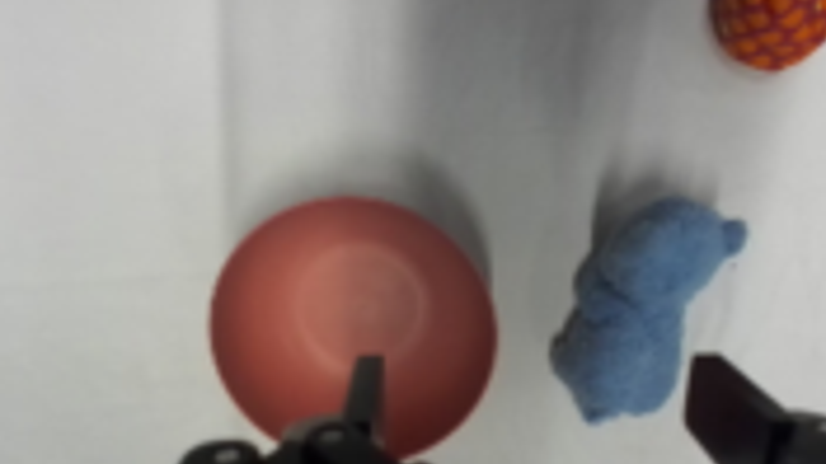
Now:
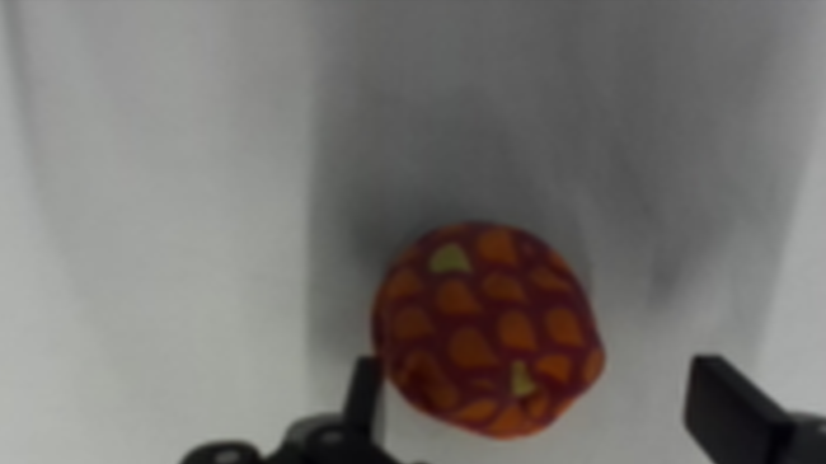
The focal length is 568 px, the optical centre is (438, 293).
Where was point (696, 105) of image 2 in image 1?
out of view
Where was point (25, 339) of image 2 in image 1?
[497, 22]
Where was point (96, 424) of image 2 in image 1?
[525, 77]
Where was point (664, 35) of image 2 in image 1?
out of view
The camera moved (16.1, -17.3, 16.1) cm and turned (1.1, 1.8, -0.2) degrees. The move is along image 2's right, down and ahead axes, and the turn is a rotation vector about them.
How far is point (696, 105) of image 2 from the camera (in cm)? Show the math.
In image 1: out of view, so can't triangulate
Estimated depth ≈ 17.2 cm
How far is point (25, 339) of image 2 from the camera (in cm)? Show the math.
In image 1: (497, 22)
Lens distortion: small
Corrected for the turn = (497, 22) rotated by (-1.1, -1.8, 0.2) degrees = (479, 36)
Parallax in x = 479 - 25 = 454 px
Pixels from centre = 479 - 438 = 41 px
Depth = (focal length · move right - pixels from centre · move ahead) / parallax = (568 · 16.1 - 41 · 16.1) / 454 = (9144.8 - 660.1) / 454 = 8484.7 / 454 = 18.7 cm
